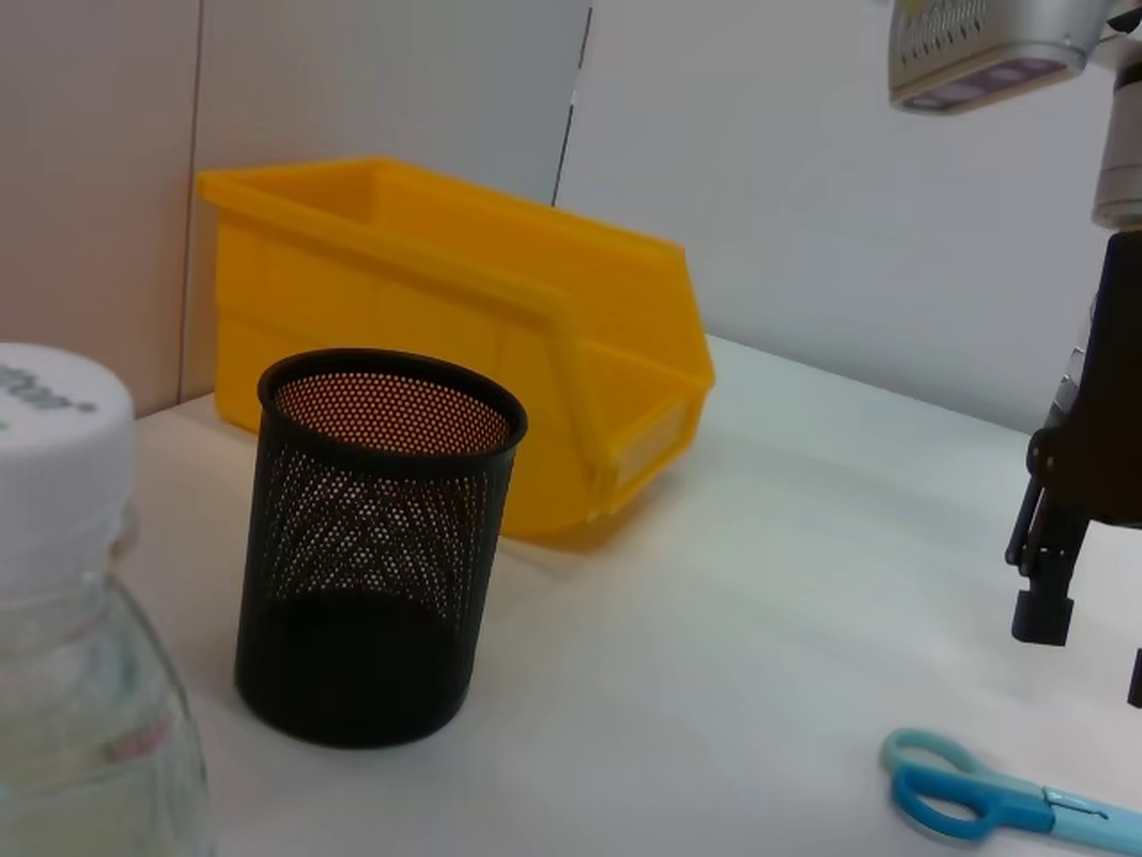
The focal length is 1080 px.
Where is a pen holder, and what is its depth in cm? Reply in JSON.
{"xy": [379, 538], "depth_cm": 31.4}
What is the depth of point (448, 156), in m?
0.70
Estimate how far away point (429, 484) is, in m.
0.31
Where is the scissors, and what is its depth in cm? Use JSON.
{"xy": [1000, 806], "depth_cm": 36.4}
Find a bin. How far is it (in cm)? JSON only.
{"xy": [484, 304], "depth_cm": 43.3}
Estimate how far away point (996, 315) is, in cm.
77.2
